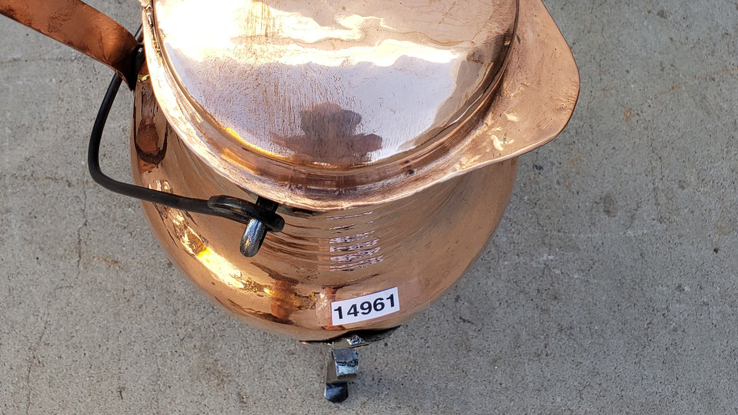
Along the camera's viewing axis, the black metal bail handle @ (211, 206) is 56.8 cm out.
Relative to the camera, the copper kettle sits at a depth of 53.2 cm.
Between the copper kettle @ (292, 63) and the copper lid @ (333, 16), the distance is 2.8 cm.
